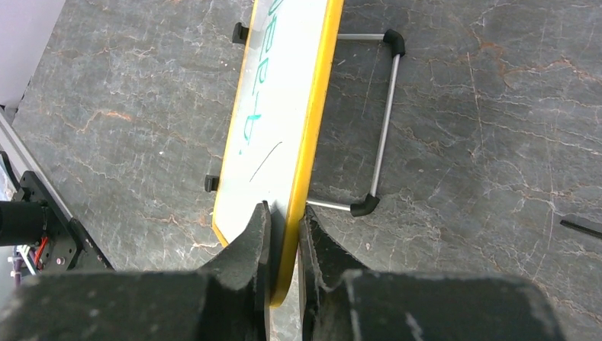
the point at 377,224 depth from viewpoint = 272 mm
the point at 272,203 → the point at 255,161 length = 53 mm
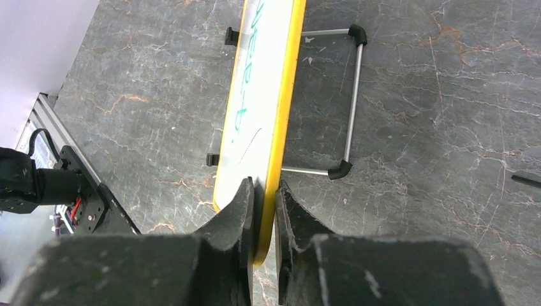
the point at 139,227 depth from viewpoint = 416 mm
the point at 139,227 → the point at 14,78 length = 495 mm
